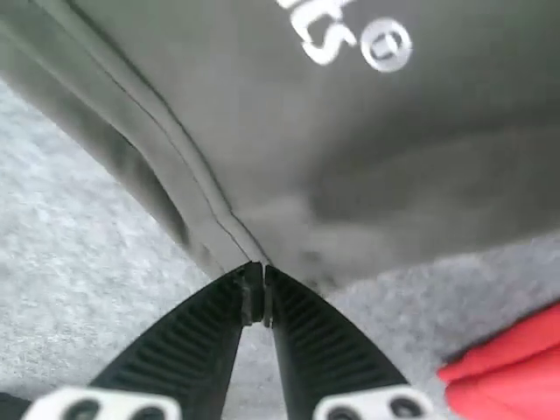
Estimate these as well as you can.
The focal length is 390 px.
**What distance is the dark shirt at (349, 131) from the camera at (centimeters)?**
14.2 centimetres.

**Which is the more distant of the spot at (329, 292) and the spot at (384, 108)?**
The spot at (329, 292).

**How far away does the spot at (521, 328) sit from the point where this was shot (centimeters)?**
18.3 centimetres.

